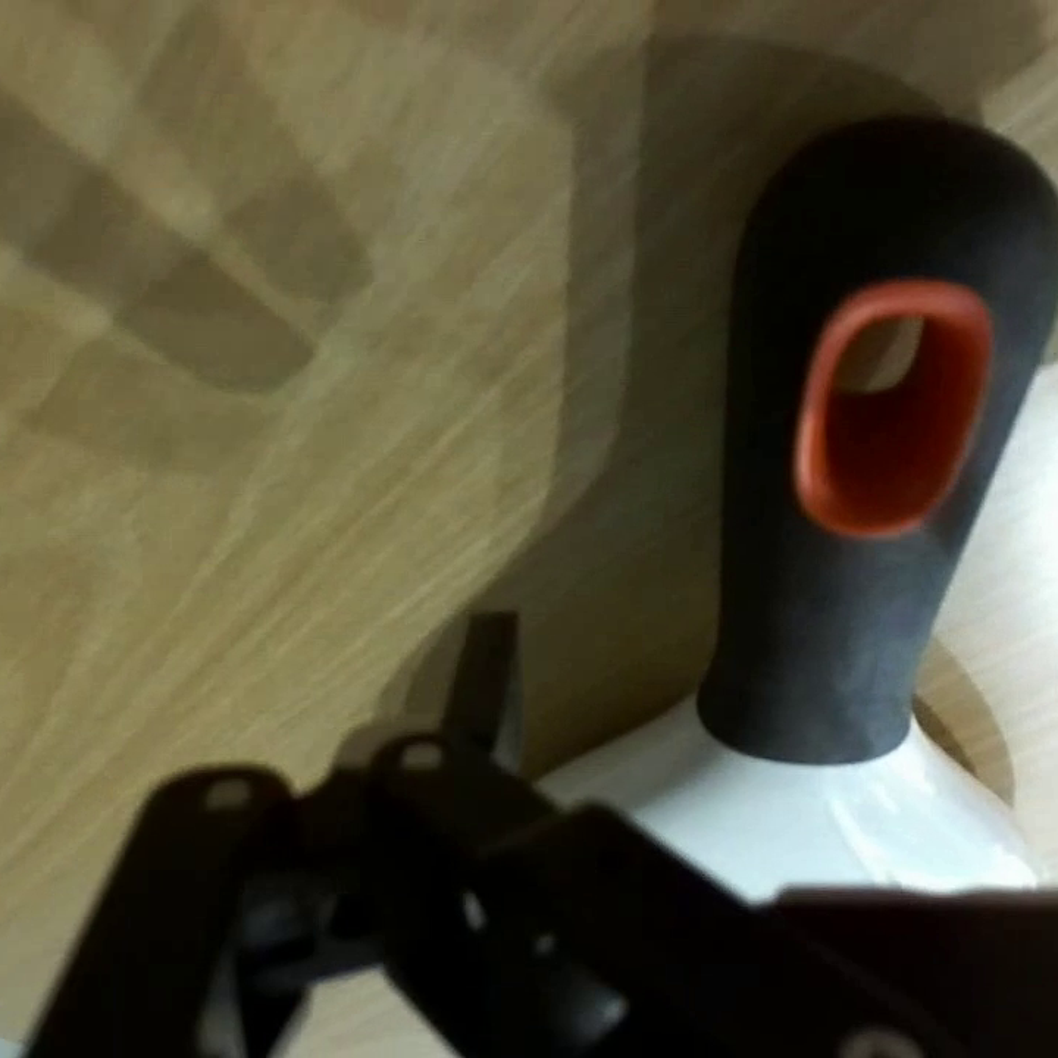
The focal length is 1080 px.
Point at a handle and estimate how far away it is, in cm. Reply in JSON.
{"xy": [911, 200], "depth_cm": 11.2}
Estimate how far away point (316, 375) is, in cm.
16.5
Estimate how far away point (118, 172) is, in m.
0.140
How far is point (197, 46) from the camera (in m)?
0.125
